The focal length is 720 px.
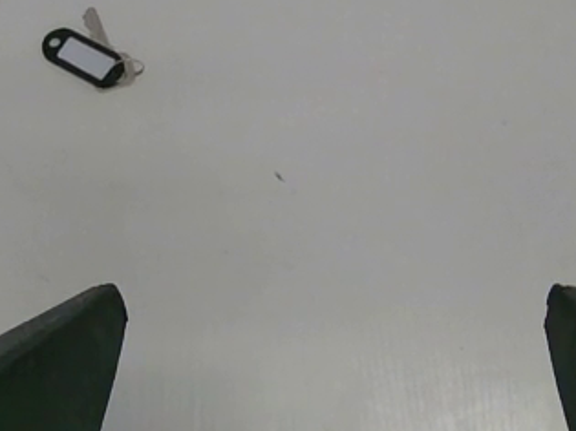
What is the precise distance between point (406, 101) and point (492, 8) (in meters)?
0.09

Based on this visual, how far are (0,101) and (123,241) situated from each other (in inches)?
4.05

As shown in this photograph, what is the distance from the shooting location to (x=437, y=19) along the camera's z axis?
424mm

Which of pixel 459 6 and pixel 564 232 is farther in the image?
pixel 459 6

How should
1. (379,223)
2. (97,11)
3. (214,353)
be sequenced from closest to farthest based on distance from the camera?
(214,353)
(379,223)
(97,11)

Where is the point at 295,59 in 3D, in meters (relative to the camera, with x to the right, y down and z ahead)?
(0.005, -0.089, 0.410)

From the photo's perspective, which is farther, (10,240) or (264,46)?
(264,46)

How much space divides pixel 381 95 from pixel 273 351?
0.16 m

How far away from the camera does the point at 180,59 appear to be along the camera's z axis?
0.41 metres

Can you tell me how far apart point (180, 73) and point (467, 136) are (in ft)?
0.54

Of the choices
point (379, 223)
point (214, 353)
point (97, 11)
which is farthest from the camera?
point (97, 11)

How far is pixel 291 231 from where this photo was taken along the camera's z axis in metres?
0.38

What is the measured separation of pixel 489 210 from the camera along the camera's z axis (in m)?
0.39

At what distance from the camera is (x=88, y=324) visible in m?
0.13

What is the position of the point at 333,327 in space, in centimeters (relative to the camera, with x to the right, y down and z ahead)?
(2.4, 5.8, 36.7)

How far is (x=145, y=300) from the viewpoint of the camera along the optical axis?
366mm

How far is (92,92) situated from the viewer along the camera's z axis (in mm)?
397

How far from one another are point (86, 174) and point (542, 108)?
25.9 cm

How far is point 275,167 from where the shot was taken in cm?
39.1

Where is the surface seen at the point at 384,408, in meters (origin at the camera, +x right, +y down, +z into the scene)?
(0.049, 0.097, 0.357)

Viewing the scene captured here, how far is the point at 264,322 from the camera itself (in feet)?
1.20

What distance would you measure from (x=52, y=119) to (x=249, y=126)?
0.10 m

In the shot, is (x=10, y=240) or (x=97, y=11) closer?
(x=10, y=240)
